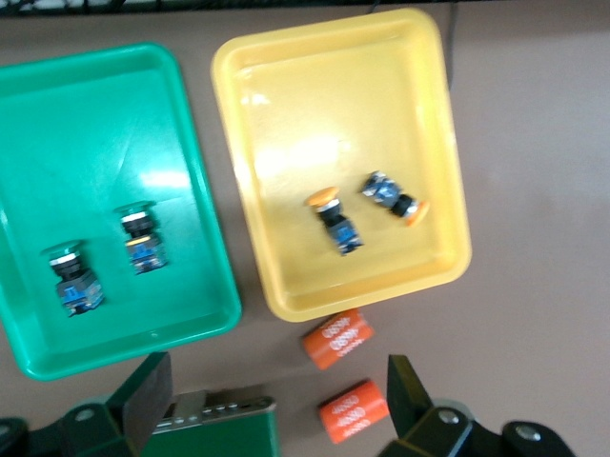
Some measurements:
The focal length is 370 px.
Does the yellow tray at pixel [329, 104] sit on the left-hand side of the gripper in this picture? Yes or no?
no

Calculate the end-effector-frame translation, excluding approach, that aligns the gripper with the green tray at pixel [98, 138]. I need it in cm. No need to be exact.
That's 22 centimeters to the left and 13 centimeters up.

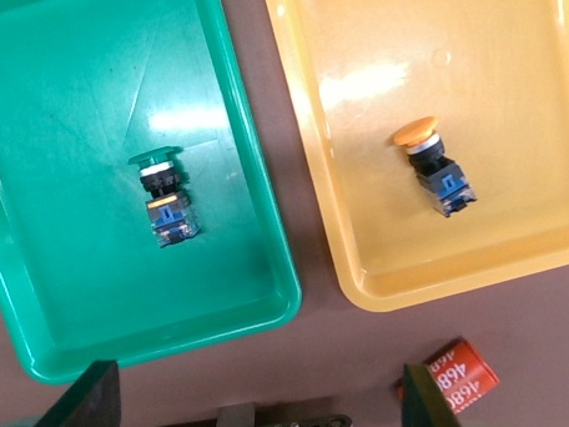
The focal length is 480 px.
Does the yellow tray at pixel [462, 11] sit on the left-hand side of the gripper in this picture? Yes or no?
no

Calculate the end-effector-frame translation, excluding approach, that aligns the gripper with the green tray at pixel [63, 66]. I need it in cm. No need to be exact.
That's 18 centimeters to the left and 14 centimeters up.

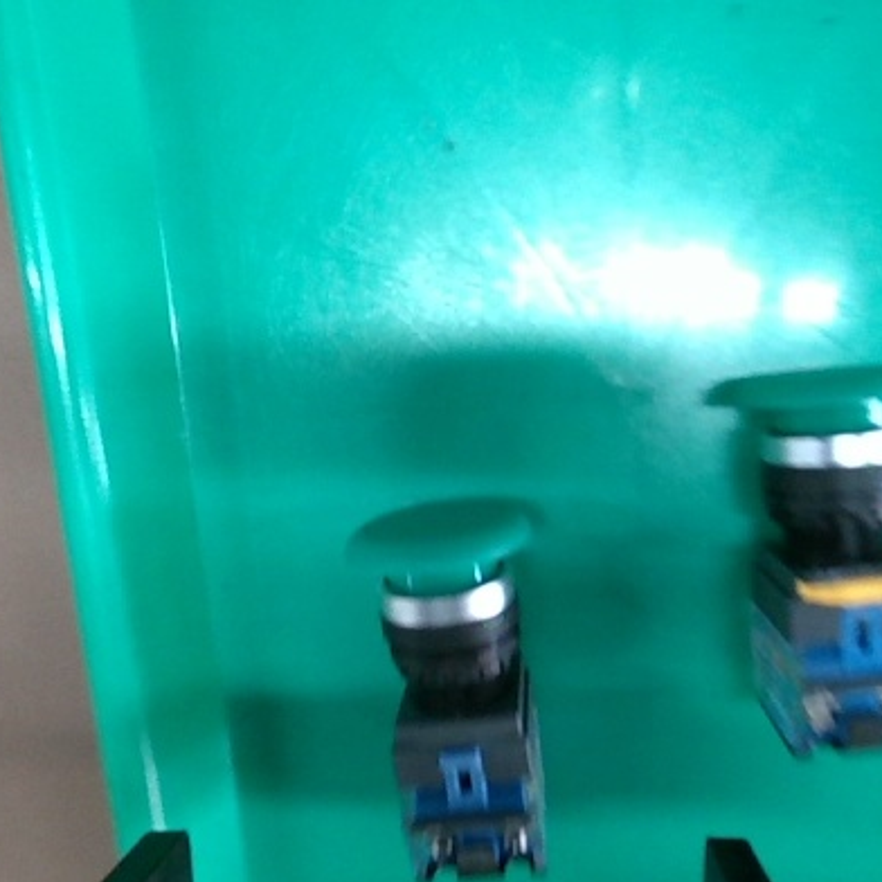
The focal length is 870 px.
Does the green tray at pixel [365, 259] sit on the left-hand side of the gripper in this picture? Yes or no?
yes

